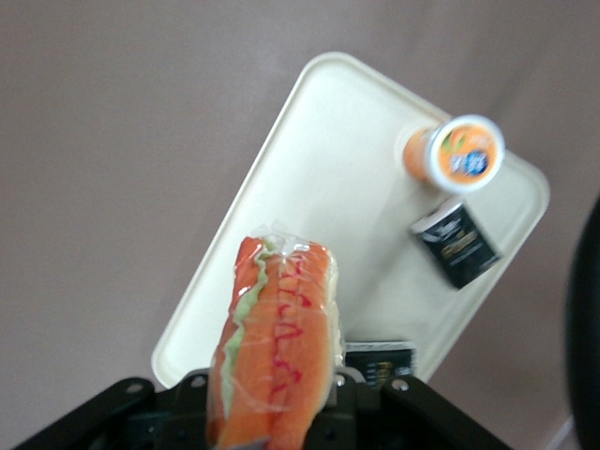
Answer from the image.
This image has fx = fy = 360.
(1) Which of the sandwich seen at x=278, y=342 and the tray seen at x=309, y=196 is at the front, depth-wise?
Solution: The sandwich
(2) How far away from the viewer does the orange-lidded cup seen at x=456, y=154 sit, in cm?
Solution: 26 centimetres
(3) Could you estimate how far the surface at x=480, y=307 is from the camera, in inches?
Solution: 15 inches
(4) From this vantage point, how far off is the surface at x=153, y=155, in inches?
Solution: 14 inches
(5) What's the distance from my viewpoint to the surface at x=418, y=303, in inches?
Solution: 15 inches
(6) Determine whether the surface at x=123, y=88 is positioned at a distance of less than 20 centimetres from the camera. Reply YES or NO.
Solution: NO
